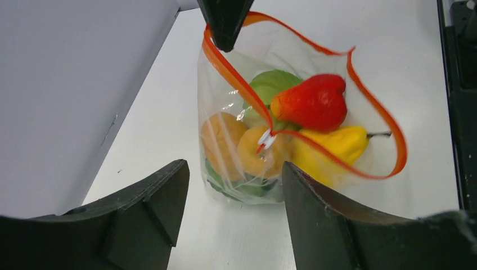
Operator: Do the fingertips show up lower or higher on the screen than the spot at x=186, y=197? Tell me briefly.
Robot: In the image, the fingertips appear higher than the spot at x=186, y=197.
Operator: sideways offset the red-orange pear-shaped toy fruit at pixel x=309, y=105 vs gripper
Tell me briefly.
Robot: Looks like 3.0 in right.
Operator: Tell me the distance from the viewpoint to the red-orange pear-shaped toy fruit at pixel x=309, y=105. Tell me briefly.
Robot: Around 10.5 in.
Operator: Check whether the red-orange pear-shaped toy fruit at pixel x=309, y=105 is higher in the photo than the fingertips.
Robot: Yes.
